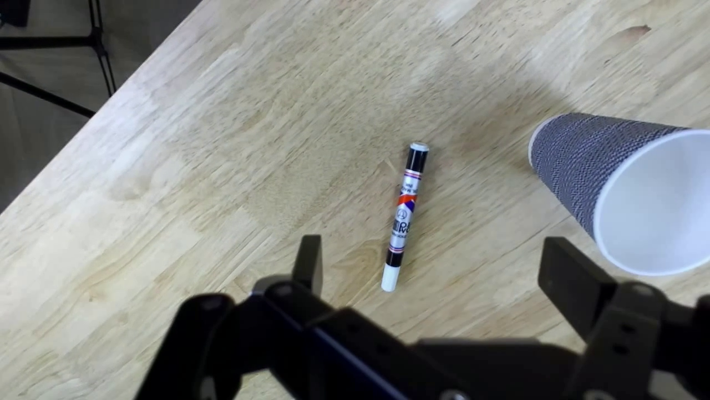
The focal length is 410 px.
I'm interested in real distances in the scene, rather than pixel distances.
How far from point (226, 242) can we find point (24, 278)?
0.697 ft

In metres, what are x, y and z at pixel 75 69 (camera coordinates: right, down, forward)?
(-0.701, -0.329, 1.012)

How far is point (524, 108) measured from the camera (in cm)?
34.1

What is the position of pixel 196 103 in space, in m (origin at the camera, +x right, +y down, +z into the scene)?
(-0.135, -0.083, 0.343)

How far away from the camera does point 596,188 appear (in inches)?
9.20

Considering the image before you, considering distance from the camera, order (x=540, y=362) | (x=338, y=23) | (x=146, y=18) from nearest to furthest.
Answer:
(x=540, y=362)
(x=338, y=23)
(x=146, y=18)

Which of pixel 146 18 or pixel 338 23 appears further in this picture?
pixel 146 18

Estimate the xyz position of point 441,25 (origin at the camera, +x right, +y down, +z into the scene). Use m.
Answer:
(0.066, -0.138, 0.318)

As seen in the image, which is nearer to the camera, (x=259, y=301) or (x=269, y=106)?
(x=259, y=301)

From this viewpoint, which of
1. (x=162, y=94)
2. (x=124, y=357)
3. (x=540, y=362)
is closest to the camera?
(x=540, y=362)

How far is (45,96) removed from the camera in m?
0.73

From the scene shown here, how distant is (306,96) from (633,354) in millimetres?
299

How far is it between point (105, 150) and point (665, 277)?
0.54m

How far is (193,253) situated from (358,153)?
18.9 centimetres

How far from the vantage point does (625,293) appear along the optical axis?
0.11m

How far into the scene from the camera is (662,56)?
1.066 ft

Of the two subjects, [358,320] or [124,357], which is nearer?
[358,320]

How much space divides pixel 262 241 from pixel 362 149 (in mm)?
132

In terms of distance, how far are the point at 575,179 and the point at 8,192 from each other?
4.867ft

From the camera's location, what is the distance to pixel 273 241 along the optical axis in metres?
0.39

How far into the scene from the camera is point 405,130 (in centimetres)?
34.9

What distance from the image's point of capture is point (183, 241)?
39.0 centimetres

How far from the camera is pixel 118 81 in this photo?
1015mm
